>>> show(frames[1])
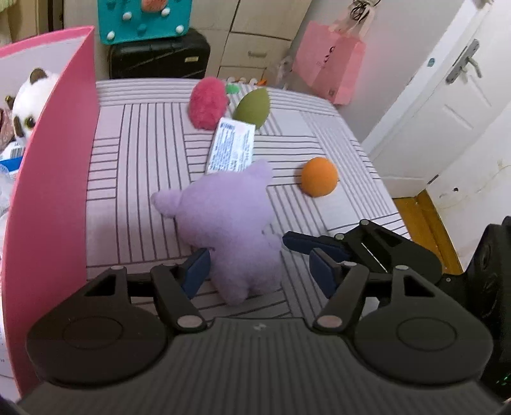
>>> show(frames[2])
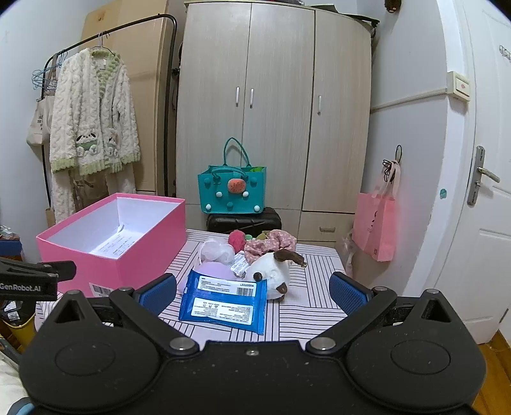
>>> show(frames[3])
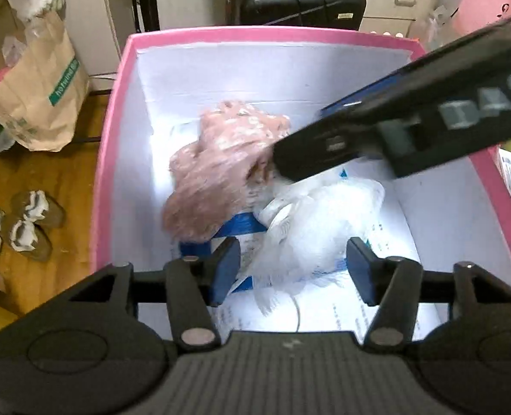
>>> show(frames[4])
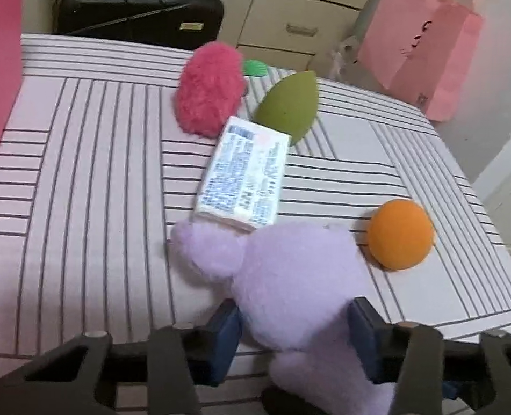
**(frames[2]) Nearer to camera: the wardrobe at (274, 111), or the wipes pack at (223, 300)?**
the wipes pack

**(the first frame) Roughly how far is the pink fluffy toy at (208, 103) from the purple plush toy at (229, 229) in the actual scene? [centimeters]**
14.2 centimeters

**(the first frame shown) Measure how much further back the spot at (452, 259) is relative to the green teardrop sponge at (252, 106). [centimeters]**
91.8 centimeters

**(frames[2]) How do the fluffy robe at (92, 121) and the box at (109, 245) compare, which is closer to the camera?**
the box

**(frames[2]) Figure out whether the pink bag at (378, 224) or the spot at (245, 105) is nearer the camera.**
the pink bag at (378, 224)

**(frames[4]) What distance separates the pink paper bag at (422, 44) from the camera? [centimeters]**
78.6 centimeters

